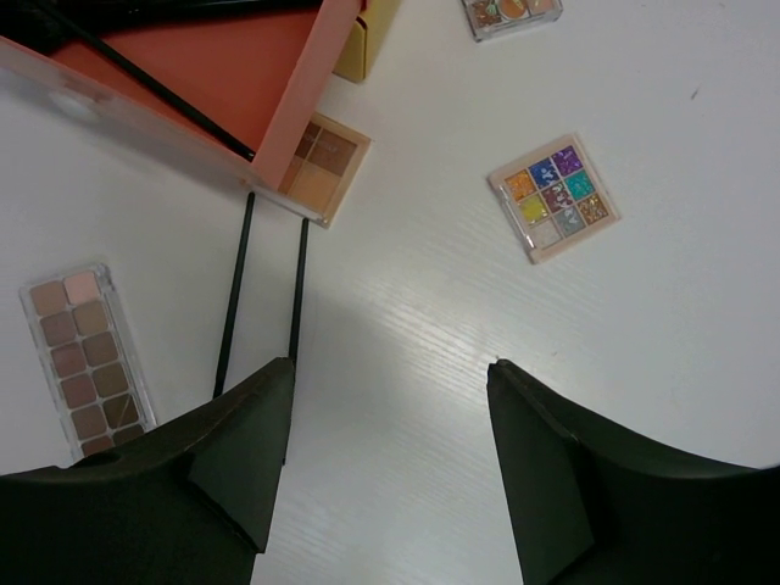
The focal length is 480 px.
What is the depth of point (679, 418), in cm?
33.7
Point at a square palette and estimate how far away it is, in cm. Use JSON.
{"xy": [553, 198], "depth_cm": 33.6}
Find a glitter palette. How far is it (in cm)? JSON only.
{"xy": [491, 17], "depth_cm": 33.9}
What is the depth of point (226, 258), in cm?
32.0
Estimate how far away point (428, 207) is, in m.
0.332
